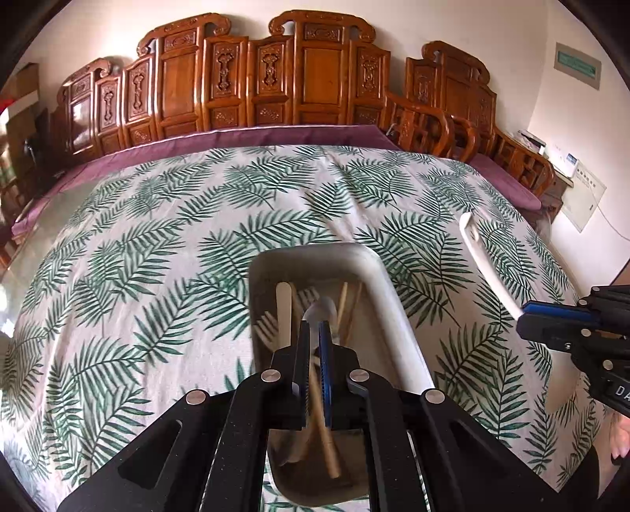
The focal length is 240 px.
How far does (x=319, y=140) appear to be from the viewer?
85.6 centimetres

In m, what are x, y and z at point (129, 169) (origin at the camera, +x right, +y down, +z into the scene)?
(-0.475, -0.253, 0.447)

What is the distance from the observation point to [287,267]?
23.3 centimetres

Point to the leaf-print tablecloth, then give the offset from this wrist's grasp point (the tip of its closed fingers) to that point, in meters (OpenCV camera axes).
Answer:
[158, 236], offset (-0.226, -0.080, 0.165)

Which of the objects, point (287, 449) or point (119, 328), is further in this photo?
point (119, 328)

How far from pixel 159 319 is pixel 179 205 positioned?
212 mm

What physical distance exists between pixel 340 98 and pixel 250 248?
1.058 m

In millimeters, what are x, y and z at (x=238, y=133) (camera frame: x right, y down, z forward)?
(-331, -581, 892)

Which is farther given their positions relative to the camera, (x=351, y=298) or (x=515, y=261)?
(x=515, y=261)

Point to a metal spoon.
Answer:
[323, 309]

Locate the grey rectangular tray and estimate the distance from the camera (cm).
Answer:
[394,303], 19.5 cm

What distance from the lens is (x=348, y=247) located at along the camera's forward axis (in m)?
0.230

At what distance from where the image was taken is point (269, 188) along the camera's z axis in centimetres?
38.8

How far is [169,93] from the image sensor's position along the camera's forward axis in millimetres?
792

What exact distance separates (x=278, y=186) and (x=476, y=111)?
146.7cm

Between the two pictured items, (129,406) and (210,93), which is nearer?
(129,406)

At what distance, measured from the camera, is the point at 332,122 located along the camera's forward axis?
1.030 metres

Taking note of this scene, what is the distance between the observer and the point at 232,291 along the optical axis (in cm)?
24.9

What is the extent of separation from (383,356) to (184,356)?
0.617ft

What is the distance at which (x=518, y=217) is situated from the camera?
43.9cm
